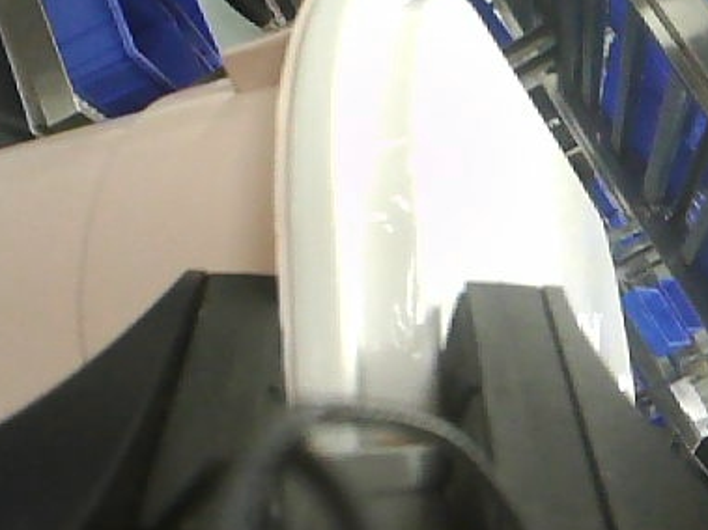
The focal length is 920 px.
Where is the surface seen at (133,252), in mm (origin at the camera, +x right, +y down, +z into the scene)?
(-33, -2, 139)

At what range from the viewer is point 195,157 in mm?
138

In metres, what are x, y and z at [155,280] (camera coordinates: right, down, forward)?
(-0.029, 0.002, 0.135)

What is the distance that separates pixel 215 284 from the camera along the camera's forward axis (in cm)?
10.8

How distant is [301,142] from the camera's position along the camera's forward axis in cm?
11.1

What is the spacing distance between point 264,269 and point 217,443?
0.125ft

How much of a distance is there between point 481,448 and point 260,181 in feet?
0.174

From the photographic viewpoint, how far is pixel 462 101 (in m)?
0.145

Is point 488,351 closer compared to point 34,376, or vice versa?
point 488,351

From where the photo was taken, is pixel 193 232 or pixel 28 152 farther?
pixel 28 152

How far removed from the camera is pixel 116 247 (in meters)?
0.141

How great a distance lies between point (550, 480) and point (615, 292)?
0.463 ft

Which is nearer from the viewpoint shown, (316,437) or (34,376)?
(316,437)

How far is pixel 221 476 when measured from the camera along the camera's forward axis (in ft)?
0.278

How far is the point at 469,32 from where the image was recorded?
0.152 metres

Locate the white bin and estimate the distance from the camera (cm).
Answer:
(428, 174), 12.3 cm

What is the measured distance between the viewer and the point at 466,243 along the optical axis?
0.130 m
